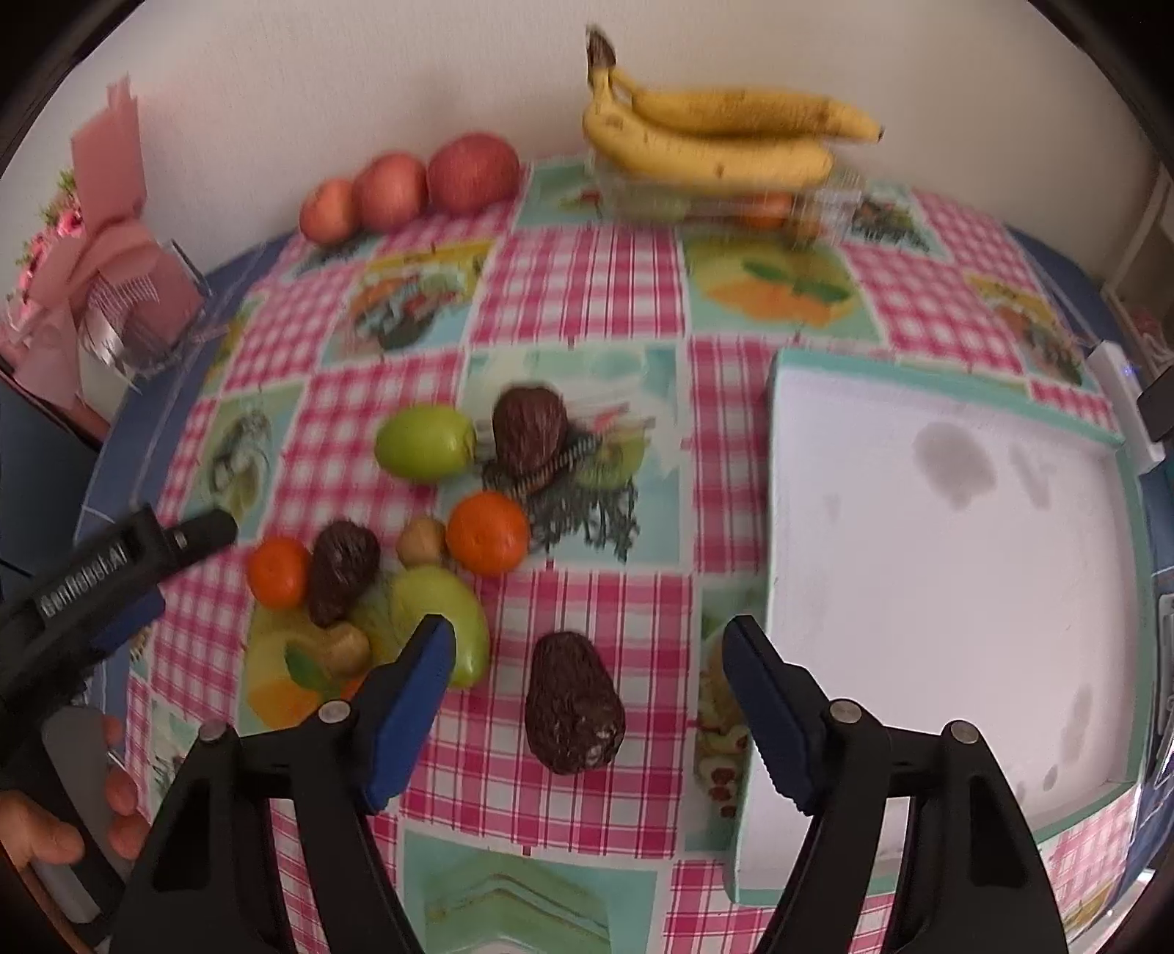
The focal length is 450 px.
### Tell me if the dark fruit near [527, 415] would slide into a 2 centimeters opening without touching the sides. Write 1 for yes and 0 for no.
0

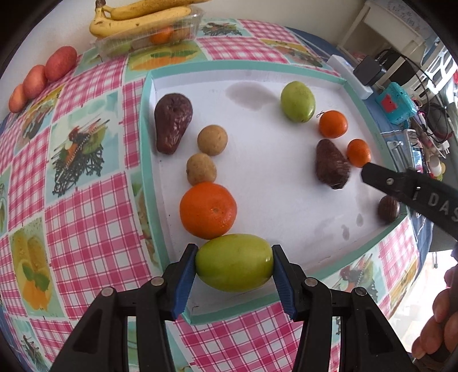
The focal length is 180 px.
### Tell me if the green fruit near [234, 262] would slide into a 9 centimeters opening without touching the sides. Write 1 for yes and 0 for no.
1

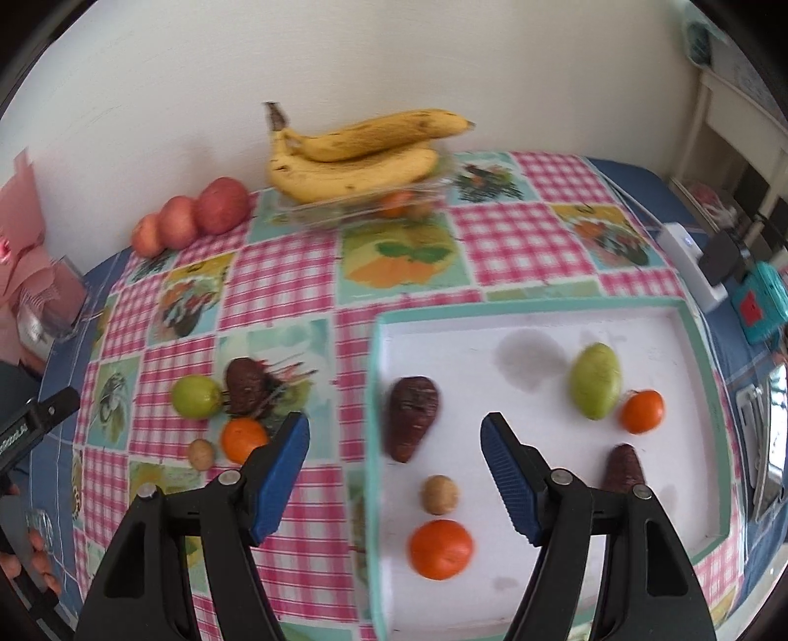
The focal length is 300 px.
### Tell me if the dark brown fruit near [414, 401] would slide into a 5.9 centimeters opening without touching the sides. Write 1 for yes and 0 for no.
1

